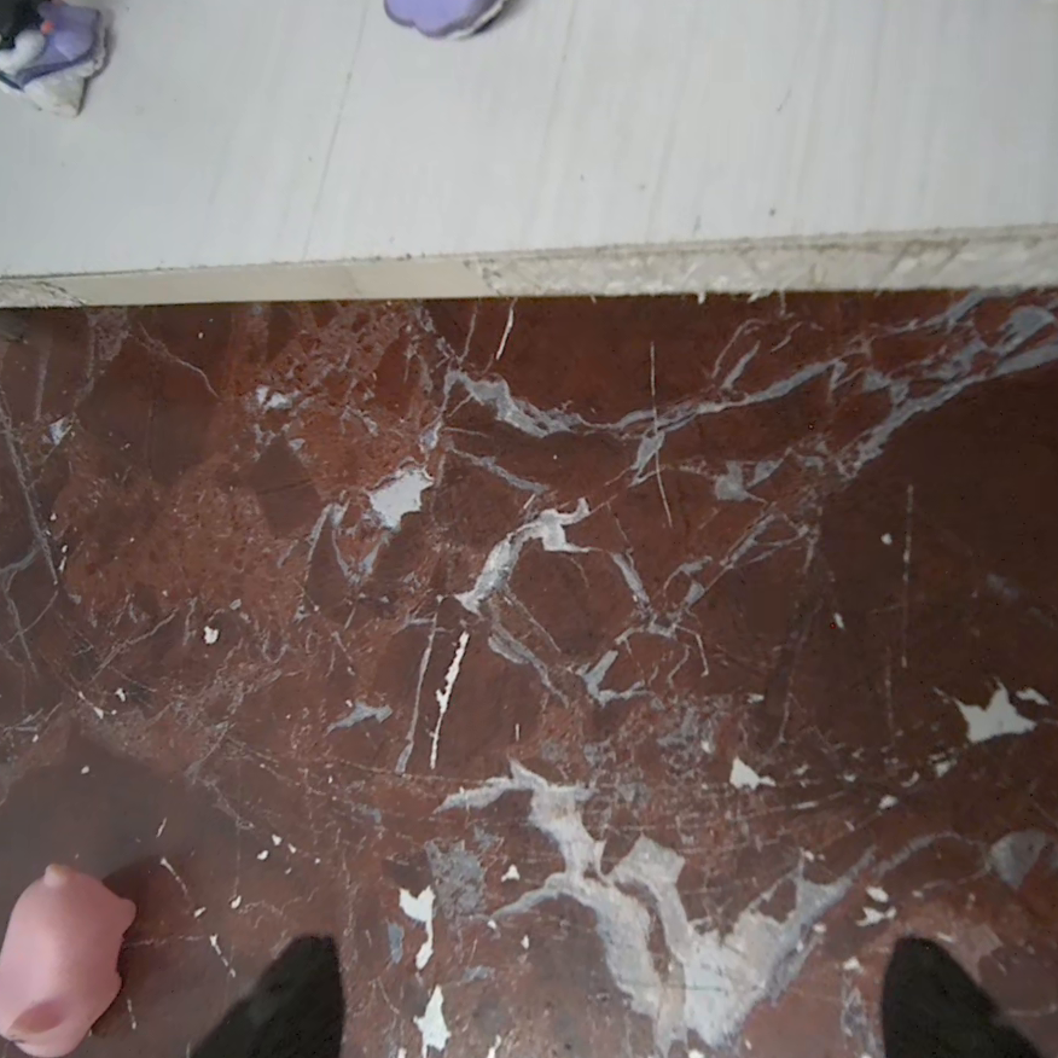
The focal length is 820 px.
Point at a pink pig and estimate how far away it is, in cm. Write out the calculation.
Pixel: (47, 989)
Endpoints: (9, 925), (111, 1003)
Span in pixels = √((111 − 9)² + (1003 − 925)²) = 128 px
Real span ≈ 3.4 cm
Distance from the camera = focal length × real span / span in pixels = 820 × 3.4 / 128 = 21.8 cm
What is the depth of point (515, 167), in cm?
14.9
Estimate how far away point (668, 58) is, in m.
0.139
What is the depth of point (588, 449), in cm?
20.7
